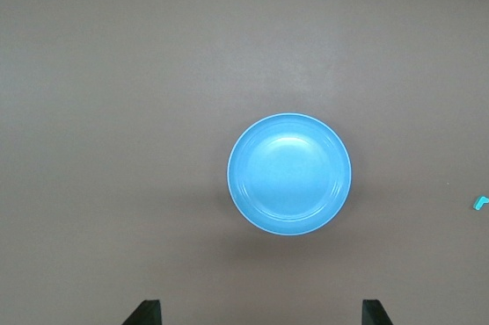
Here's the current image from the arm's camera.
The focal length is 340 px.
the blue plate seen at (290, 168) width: 20 cm
